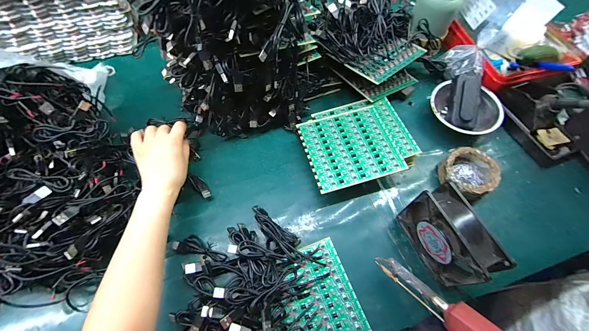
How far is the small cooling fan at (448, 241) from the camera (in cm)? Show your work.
Endpoints: (420, 193), (487, 281)
True size ≈ 15.5 cm
Apparent size = √((487 − 420)² + (281 − 193)²) = 111 px
Focal length ≈ 260 px
Depth = focal length × true size ÷ apparent size = 260 × 15.5 ÷ 111 = 36.3 cm
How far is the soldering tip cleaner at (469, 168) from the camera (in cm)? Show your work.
Endpoints: (437, 171), (500, 171)
True size ≈ 11.1 cm
Apparent size = 500 − 437 = 63 px
Depth = focal length × true size ÷ apparent size = 260 × 11.1 ÷ 63 = 45.8 cm
